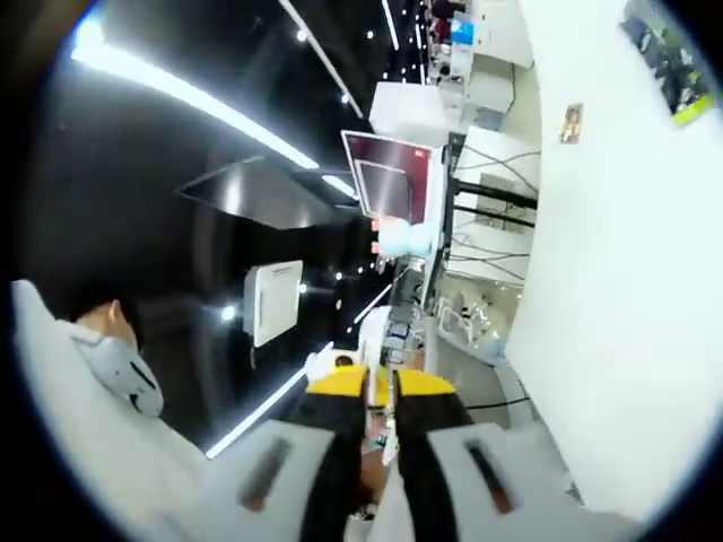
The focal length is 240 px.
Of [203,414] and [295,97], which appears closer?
[203,414]

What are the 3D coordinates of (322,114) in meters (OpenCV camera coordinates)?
(-0.842, -2.274, 3.005)

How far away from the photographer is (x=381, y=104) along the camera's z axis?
3899 millimetres

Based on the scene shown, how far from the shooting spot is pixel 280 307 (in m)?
2.804

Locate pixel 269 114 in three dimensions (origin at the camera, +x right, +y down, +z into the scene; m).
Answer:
(-1.249, -1.724, 2.113)

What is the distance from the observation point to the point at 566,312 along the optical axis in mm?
202

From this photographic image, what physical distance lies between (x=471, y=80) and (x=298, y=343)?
5.049 metres

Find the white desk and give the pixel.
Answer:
(610, 282)

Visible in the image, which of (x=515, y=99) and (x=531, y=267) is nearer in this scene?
(x=531, y=267)

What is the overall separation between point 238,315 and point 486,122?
461.7 centimetres

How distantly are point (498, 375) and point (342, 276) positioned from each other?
14.259 ft

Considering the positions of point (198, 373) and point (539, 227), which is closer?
point (539, 227)

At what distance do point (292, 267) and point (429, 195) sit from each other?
2616mm

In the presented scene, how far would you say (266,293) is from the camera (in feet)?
8.008

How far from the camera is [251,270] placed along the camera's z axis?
7.645ft

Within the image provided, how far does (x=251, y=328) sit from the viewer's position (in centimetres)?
237.0

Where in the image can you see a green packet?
(668, 57)

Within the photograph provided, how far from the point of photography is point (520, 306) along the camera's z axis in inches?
13.52

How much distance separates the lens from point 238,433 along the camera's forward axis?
2.310m
